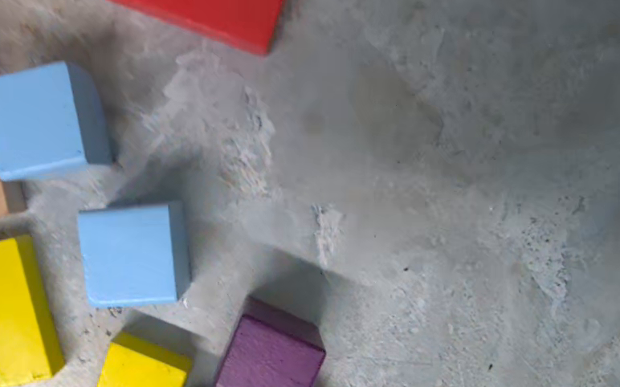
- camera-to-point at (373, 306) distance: 19.9 centimetres
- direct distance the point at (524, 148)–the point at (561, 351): 6.7 centimetres
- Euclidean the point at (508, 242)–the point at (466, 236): 1.4 centimetres
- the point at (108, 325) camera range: 19.1 centimetres
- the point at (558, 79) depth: 20.3 centimetres
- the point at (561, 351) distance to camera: 20.5 centimetres
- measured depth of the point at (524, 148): 20.2 centimetres
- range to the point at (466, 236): 20.2 centimetres
